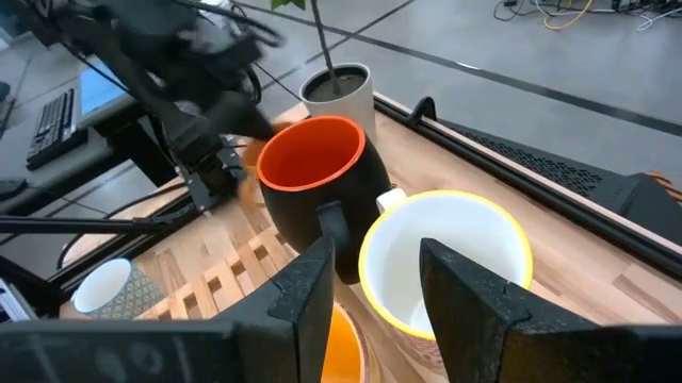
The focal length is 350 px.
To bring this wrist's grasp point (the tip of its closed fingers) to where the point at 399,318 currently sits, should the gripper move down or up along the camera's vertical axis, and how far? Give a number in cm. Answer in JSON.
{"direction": "down", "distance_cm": 4.3}

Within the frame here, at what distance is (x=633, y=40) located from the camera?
2.112 meters

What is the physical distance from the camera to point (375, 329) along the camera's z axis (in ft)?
0.889

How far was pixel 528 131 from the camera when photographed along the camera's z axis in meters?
1.836

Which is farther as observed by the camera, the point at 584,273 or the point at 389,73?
the point at 389,73

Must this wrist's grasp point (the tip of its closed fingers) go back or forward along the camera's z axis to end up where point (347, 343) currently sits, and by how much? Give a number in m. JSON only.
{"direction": "forward", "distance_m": 0.061}

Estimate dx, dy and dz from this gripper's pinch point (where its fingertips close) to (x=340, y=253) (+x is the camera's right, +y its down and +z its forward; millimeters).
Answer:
(-11, 21, 119)

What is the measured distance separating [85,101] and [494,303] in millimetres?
1140

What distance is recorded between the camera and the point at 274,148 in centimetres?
28.1

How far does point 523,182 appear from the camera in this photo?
50.9 centimetres

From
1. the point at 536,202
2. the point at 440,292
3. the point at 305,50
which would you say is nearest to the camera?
the point at 440,292

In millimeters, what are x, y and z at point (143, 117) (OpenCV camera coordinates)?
(-514, -199, 891)

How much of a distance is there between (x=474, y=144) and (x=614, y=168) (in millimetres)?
1363

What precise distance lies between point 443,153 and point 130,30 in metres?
0.489

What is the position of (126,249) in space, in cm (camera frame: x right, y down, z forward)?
(-41.4, 10.7, 66.0)

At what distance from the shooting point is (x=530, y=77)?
84.63 inches

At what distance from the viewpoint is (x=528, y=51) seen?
7.734 ft

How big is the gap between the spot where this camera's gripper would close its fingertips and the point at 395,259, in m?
0.099

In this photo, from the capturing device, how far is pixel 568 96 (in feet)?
6.362

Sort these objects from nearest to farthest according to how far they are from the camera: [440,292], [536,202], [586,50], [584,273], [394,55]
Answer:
[440,292] < [584,273] < [536,202] < [586,50] < [394,55]

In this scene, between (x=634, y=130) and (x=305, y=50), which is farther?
(x=305, y=50)

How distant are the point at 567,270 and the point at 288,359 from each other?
46.9cm

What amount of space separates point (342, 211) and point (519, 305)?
177mm

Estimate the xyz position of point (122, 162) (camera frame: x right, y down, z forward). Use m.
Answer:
(-0.590, -0.086, 0.921)

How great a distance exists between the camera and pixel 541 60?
2.247 m

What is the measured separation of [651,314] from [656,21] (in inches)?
107.97

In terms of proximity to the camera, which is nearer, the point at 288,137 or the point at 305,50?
the point at 288,137
